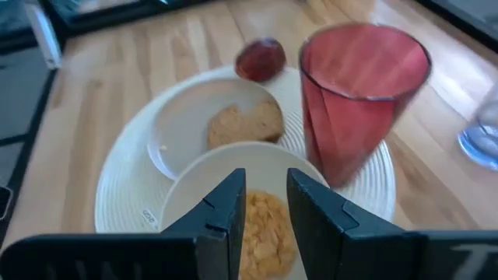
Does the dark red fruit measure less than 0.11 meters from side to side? Yes
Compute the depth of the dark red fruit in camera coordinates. ~0.370 meters
